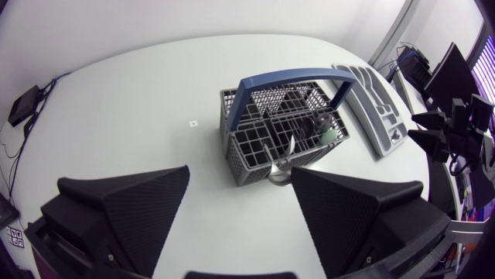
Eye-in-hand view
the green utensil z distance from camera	10.1 inches.
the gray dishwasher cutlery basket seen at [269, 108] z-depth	11.6 inches.
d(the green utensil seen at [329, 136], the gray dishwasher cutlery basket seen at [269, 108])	4.4 inches.
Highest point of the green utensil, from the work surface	5.7 inches.
